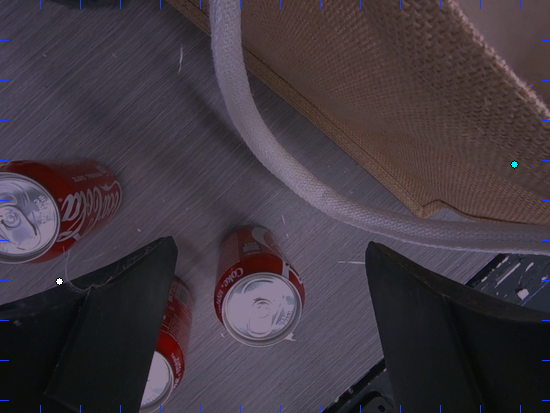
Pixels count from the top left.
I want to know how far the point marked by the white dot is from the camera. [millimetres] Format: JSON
{"answer_mm": 312}

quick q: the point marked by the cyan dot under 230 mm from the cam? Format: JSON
{"answer": true}

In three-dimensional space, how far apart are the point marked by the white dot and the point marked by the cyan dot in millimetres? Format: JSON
{"answer_mm": 356}

